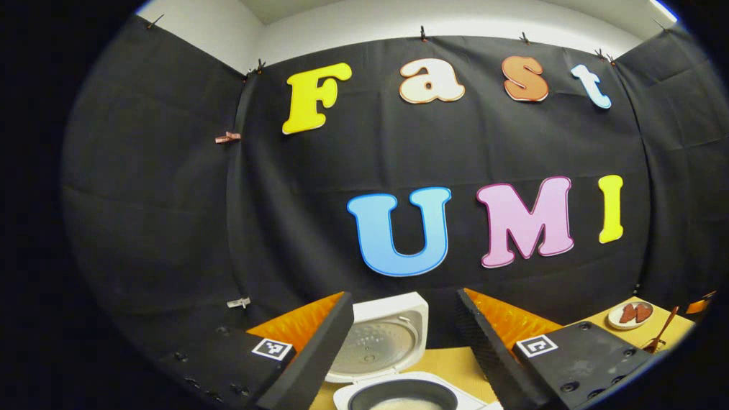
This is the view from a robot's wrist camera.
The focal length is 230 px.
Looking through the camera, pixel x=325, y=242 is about 741 millimetres away.
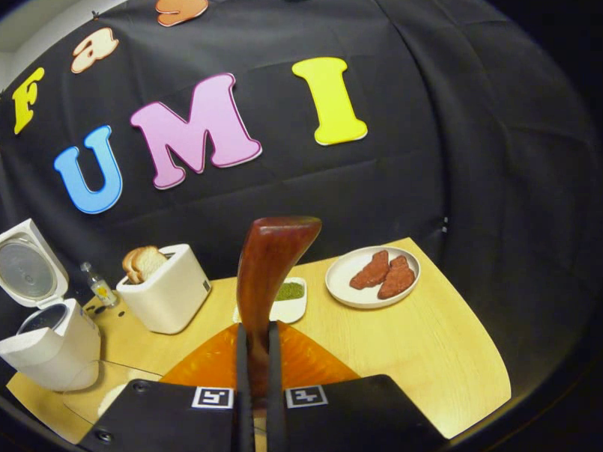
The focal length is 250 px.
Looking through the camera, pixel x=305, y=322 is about 427 millimetres away.
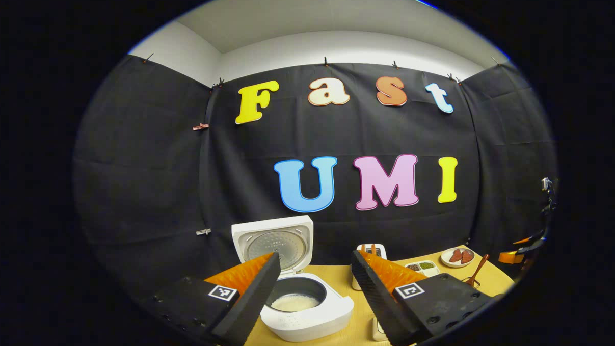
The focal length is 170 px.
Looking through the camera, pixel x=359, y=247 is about 604 millimetres away.
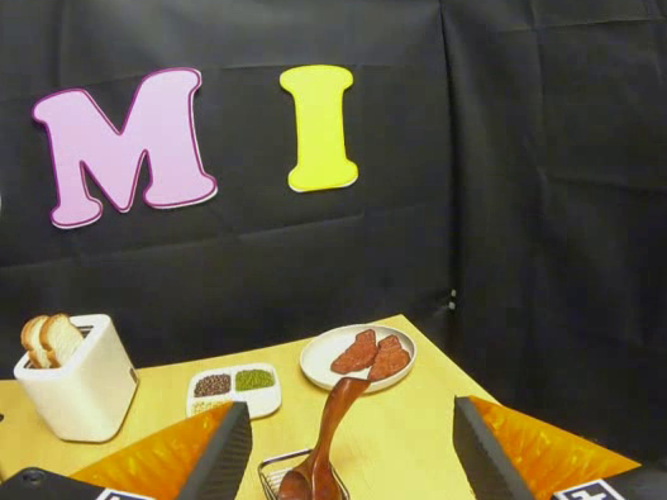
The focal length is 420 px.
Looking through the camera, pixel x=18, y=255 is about 679 millimetres away.
